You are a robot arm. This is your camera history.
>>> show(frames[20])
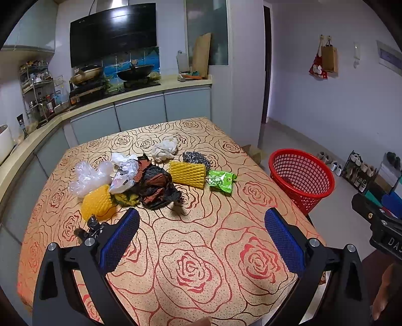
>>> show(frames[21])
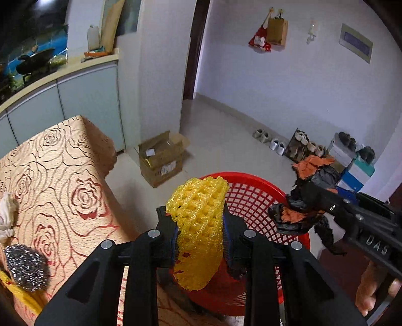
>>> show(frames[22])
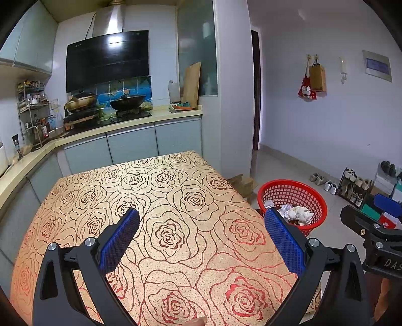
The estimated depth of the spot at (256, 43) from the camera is 178.4 cm.
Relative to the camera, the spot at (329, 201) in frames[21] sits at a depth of 8.9 cm.
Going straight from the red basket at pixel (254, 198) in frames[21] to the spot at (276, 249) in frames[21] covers 19.3 cm.
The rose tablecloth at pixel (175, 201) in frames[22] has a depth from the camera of 37.3 cm.
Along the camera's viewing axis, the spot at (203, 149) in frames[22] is 133.6 cm out.
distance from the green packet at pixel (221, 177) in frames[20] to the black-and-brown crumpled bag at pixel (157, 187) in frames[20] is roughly 12.5 cm
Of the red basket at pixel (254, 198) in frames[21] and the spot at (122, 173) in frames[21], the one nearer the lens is the red basket at pixel (254, 198) in frames[21].
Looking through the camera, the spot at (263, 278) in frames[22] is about 17.8 cm away.
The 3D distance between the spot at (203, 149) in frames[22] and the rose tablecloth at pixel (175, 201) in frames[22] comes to 99.0 cm.
